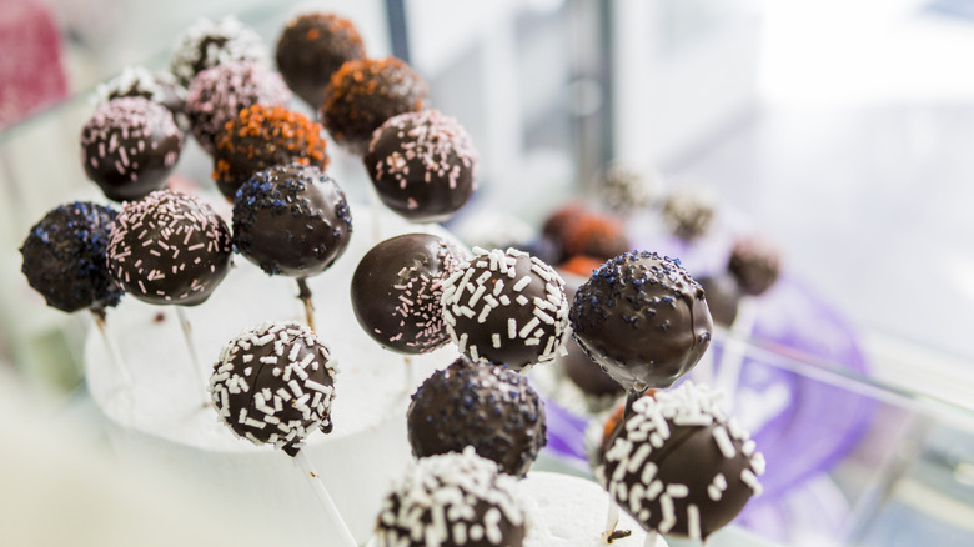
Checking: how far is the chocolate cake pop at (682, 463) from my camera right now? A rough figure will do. 15 inches
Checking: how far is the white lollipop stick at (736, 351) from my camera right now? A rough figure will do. 22 inches
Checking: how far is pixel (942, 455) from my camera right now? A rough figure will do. 22 inches
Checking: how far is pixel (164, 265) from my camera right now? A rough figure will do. 17 inches
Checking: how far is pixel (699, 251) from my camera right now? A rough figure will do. 30 inches
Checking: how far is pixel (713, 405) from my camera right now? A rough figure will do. 15 inches
